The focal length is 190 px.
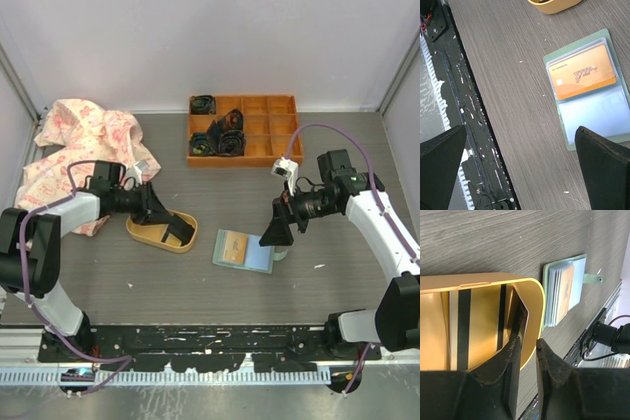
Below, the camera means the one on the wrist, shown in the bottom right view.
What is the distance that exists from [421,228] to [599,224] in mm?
364

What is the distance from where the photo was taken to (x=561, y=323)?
0.376 m

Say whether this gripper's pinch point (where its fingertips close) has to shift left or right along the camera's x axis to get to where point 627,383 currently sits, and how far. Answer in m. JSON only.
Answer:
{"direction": "right", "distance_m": 0.016}

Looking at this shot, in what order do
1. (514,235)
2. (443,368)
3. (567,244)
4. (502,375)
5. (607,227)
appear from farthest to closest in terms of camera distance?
(607,227), (567,244), (514,235), (443,368), (502,375)

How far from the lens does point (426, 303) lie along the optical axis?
0.466 feet

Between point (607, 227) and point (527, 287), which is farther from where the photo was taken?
point (607, 227)

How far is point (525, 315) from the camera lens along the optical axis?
0.191 meters

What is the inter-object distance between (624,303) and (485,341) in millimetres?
777

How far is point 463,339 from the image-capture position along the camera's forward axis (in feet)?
0.587

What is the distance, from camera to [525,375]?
316mm

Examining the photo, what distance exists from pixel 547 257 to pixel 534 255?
0.031 metres

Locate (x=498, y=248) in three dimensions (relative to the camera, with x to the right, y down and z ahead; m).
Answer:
(-0.026, -0.066, 0.188)

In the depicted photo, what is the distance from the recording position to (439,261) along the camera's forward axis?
0.145 m

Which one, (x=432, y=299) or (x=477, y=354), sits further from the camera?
(x=477, y=354)

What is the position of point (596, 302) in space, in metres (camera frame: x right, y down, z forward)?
(0.206, -0.036, 0.542)

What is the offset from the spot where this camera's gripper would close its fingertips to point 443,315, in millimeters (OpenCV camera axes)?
(-69, -18, 7)

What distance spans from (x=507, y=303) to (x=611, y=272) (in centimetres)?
48.8

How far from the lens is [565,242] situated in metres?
0.292

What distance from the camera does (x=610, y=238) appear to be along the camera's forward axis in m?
0.473

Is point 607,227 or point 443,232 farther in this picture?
point 607,227

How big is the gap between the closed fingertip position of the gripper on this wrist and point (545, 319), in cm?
15.2

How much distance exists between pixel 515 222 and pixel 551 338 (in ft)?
0.733

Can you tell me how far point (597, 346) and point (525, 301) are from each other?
1.766 ft

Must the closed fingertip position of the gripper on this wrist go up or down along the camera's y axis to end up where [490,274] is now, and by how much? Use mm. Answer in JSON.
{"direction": "up", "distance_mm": 55}

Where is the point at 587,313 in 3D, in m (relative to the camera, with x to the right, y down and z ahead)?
(0.168, -0.004, 0.503)

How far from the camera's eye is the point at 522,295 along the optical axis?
201 mm

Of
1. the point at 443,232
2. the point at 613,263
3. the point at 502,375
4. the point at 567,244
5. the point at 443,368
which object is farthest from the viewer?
the point at 613,263
